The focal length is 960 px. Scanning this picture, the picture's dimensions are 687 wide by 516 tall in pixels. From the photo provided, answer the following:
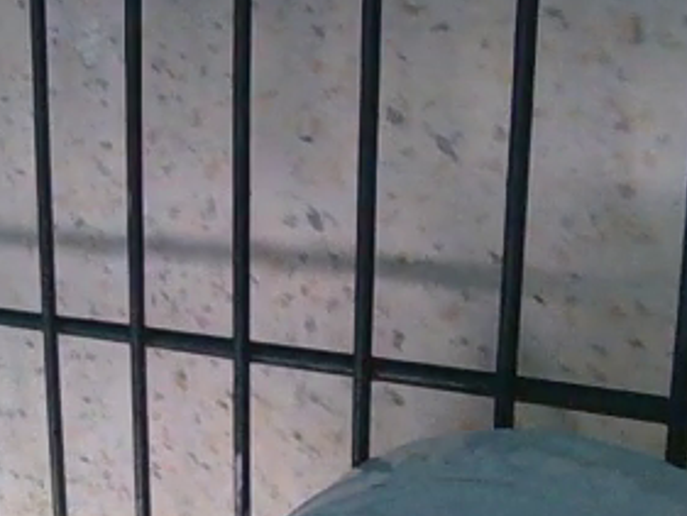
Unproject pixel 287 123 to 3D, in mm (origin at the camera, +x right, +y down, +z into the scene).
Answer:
(-12, -27, 195)

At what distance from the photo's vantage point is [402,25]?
0.591 feet

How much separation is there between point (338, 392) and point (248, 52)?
0.07 m

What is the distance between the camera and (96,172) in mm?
224

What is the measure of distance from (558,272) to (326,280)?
47 mm

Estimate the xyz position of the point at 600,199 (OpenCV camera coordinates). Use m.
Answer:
(0.043, -0.010, 0.164)

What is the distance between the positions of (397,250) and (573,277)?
0.03 meters

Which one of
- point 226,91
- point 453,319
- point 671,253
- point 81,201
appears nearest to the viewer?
point 671,253

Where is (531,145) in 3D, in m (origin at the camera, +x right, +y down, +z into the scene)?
(0.032, -0.019, 0.169)

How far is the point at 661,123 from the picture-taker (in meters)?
0.16

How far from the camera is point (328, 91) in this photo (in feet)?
0.62

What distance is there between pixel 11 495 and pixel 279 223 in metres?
0.12

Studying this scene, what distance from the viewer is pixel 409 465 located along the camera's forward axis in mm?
133

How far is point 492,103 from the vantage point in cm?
17.2

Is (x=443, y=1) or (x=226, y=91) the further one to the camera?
(x=226, y=91)

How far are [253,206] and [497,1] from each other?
0.210 ft

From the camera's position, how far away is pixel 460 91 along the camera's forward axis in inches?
6.89

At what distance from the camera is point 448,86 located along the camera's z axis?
17.6 centimetres

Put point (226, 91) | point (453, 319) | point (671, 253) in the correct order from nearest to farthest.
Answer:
point (671, 253) → point (453, 319) → point (226, 91)

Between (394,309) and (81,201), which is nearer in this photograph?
(394,309)

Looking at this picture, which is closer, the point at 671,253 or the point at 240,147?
the point at 671,253

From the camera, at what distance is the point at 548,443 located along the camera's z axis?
0.14 metres

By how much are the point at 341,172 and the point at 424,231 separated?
0.02 metres
